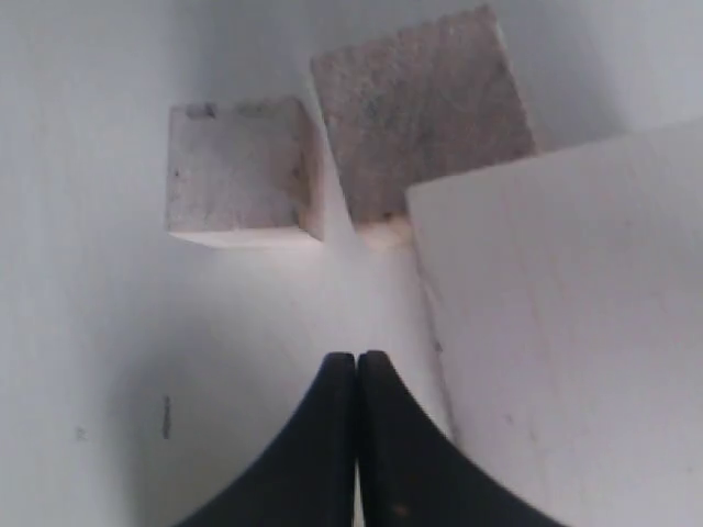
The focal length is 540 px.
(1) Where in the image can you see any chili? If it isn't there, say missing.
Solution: missing
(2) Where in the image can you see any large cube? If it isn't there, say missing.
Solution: [571, 331]
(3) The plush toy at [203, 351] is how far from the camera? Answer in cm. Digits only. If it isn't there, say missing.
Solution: missing
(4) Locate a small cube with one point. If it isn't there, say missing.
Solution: [242, 170]
